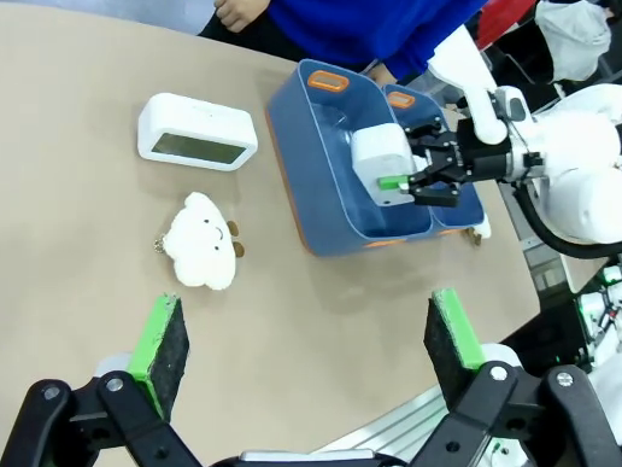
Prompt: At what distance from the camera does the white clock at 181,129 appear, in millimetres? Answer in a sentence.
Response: The distance between the lens and the white clock at 181,129 is 452 mm.

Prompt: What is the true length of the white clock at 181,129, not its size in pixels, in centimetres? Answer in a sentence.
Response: Measured end to end, the white clock at 181,129 is approximately 14 cm.

